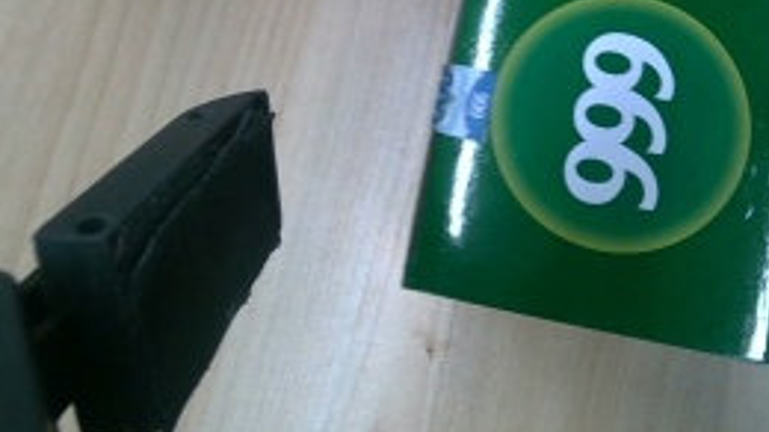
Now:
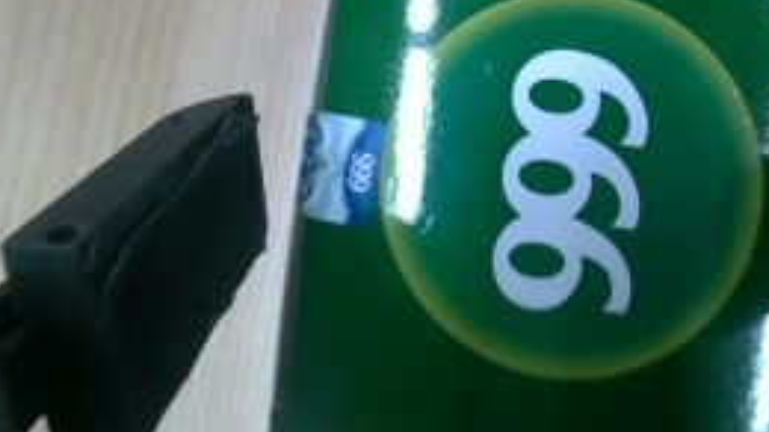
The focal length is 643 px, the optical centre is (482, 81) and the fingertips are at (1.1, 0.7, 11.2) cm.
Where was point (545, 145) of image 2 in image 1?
[604, 95]
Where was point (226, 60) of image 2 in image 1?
[338, 52]
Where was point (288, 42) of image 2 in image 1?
[389, 40]
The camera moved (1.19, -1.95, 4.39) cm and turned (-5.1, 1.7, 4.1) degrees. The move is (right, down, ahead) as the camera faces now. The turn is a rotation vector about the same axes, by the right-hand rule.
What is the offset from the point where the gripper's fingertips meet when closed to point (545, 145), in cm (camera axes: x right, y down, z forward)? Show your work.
Same point in image 1: (604, 95)
Lens distortion: small
With the camera's turn undone = (604, 95) rotated by (5.1, -1.7, -4.1) degrees = (583, 30)
Shift in y = 30 − 145 = -115 px
Pixels from centre = 30 − 81 = -51 px
Depth = (focal length × move down − pixels from centre × move ahead) ÷ shift = (643 × (-1.95) − (-51) × 4.39) ÷ (-115) = (-1253.85 − (-223.89)) ÷ (-115) = -1029.96 ÷ (-115) = 9.0 cm
Right of the camera = (x − centre x) × depth ÷ focal length = (545 − 482) × 9.0 ÷ 643 = 0.9 cm
Down from the camera = (y − centre y) × depth ÷ focal length = (145 − 81) × 9.0 ÷ 643 = 0.9 cm
From the fingertips = (right, down, depth) − fingertips = (0.9, 0.9, 9.0) − (1.1, 0.7, 11.2) = (-0.2, 0.2, -2.2) cm
Is that point where the fingertips would close? yes
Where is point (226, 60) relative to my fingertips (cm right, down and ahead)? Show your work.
Same point in image 1: (338, 52)
Lens distortion: small
With the camera's turn undone = (338, 52) rotated by (5.1, -1.7, -4.1) degrees = (313, 5)
Shift in x = 313 − 226 = 87 px
Pixels from centre = 313 − 482 = -169 px
Depth = (focal length × move right − pixels from centre × move ahead) ÷ shift = (643 × 1.19 − (-169) × 4.39) ÷ 87 = (765.17 − (-741.91)) ÷ 87 = 1507.08 ÷ 87 = 17.3 cm
Right of the camera = (x − centre x) × depth ÷ focal length = (226 − 482) × 17.3 ÷ 643 = -6.9 cm
Down from the camera = (y − centre y) × depth ÷ focal length = (60 − 81) × 17.3 ÷ 643 = -0.6 cm
From the fingertips = (right, down, depth) − fingertips = (-6.9, -0.6, 17.3) − (1.1, 0.7, 11.2) = (-8.0, -1.3, 6.1) cm
Is that point where the fingertips would close? no
